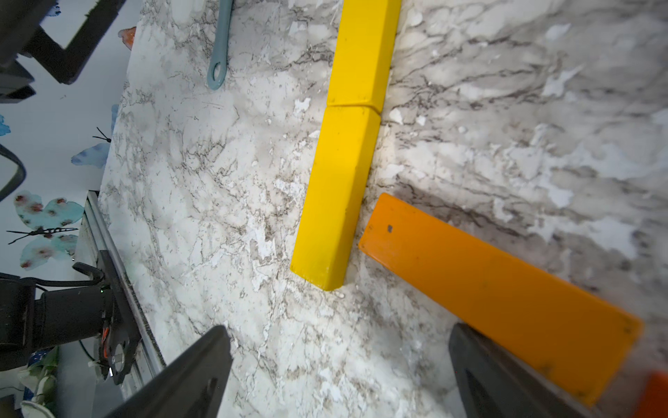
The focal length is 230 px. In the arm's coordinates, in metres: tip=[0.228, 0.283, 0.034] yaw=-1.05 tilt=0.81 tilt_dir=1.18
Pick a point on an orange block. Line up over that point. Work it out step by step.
Orange block: at (498, 289)
Going straight down, the gripper lands at: (371, 319)
Gap right in the picture ≈ 0.056 m
Gap up in the picture ≈ 0.022 m
Picture right, in the arm's axes = (cos(yaw), sin(yaw)) = (cos(-1.05), sin(-1.05)) = (0.498, -0.867)
Picture up, in the arm's axes = (-sin(yaw), cos(yaw)) = (0.867, 0.498)
Move = gap right * picture right + gap up * picture up = 0.056 * (0.498, -0.867) + 0.022 * (0.867, 0.498) = (0.047, -0.038) m
Goal = tip + move = (0.228, 0.283) + (0.047, -0.038) = (0.275, 0.245) m
Distance to move = sqrt(0.047^2 + (-0.038)^2) = 0.060 m
Lined up before the move (within 0.02 m)? 0.060 >= 0.02, so no
